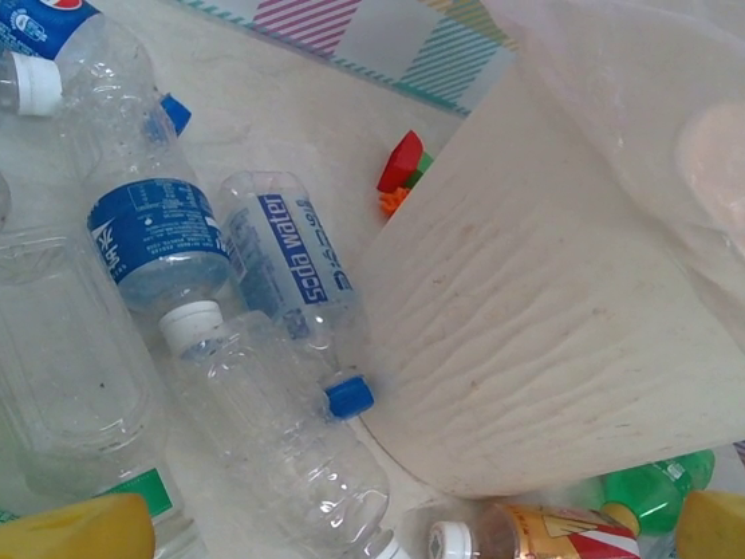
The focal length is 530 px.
- Once the image is turned upside down by a half-turn rotation, is the brown bottle at (525, 555) on the right or left of the green bottle at (645, 496)?
(A) left
(B) right
- (B)
- The arm nudges the brown bottle at (525, 555) directly toward the green bottle at (645, 496). In which image direction does the brown bottle at (525, 555) move, right or left?
(A) right
(B) left
- (A)
